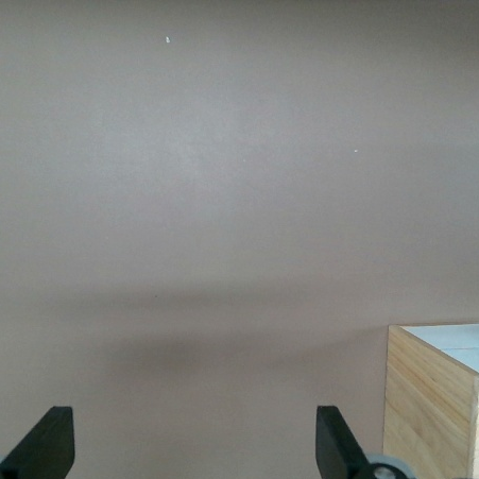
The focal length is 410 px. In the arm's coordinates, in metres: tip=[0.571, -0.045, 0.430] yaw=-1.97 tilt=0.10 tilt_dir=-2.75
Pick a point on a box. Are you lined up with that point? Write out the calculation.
Box: pixel (469, 413)
Going straight down, the gripper lands at: (194, 256)
Error right in the picture: about 0.299 m
Error up in the picture: about -0.157 m
Picture right, in the arm's axes = (cos(yaw), sin(yaw)) = (cos(-1.97), sin(-1.97)) = (-0.389, -0.921)
Picture up, in the arm's axes = (-sin(yaw), cos(yaw)) = (0.921, -0.389)
Move = error right * picture right + error up * picture up = 0.299 * (-0.389, -0.921) + (-0.157) * (0.921, -0.389) = (-0.261, -0.214) m
Goal = tip + move = (0.571, -0.045) + (-0.261, -0.214) = (0.310, -0.259) m
Distance to move = sqrt((-0.261)^2 + (-0.214)^2) = 0.338 m
Lined up (within 0.02 m)? 0.338 >= 0.02, so no
